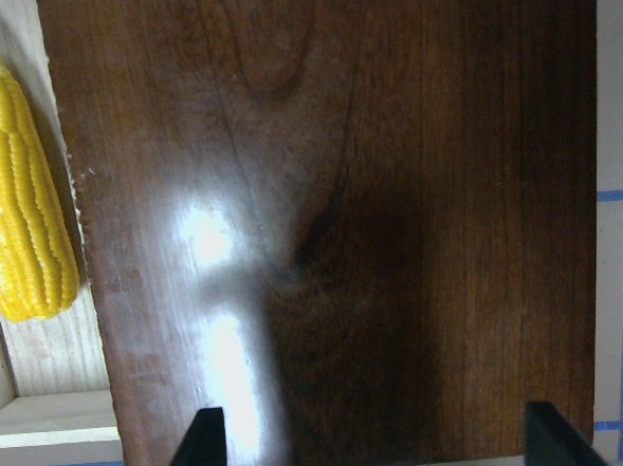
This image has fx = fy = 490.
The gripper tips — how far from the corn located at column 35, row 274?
0.242 meters
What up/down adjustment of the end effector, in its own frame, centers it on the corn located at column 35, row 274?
0.020 meters up
